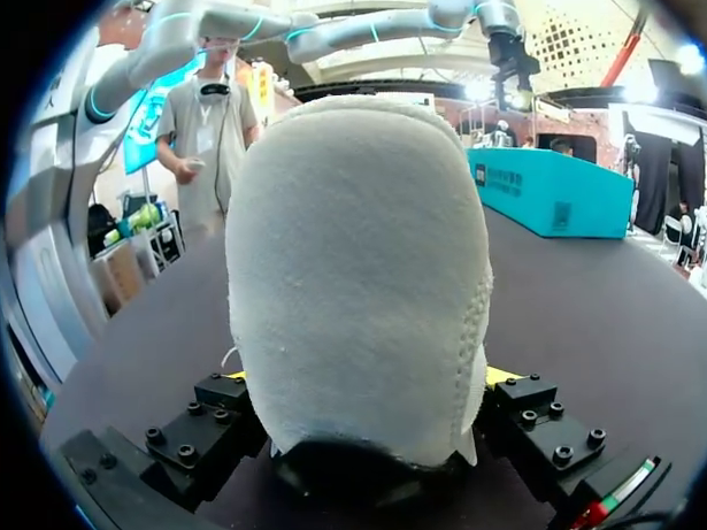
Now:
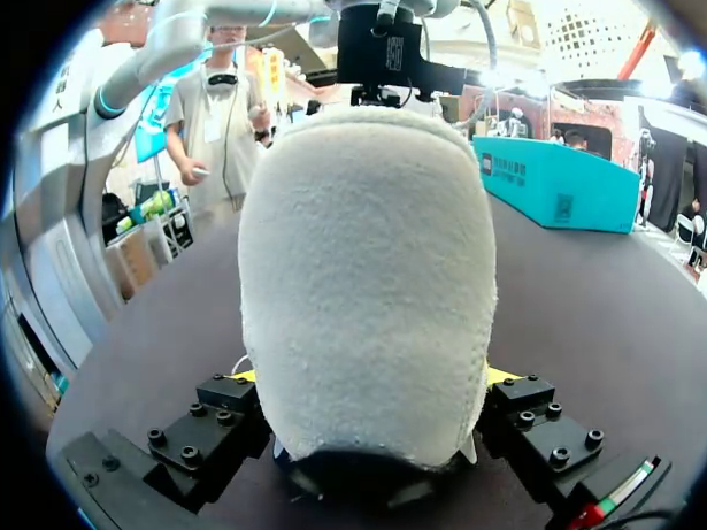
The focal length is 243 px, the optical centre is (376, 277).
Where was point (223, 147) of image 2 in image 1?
[215, 158]
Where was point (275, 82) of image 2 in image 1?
[264, 96]
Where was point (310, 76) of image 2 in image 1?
[298, 91]
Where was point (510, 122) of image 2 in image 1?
[496, 134]
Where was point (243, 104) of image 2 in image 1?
[234, 114]
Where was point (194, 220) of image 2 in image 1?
[183, 234]
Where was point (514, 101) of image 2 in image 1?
[499, 114]
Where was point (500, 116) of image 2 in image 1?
[486, 129]
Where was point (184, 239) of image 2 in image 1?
[171, 254]
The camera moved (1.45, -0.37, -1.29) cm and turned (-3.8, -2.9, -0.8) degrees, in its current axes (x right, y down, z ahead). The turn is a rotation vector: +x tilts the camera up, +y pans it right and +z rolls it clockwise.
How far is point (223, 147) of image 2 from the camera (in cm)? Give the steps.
Match in image 1: (215, 158)
Lens distortion: too large to triangulate
Estimated depth ≈ 73.0 cm
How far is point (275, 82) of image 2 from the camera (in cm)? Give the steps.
Match in image 1: (264, 96)
Lens distortion: too large to triangulate
Estimated depth ≈ 304.2 cm
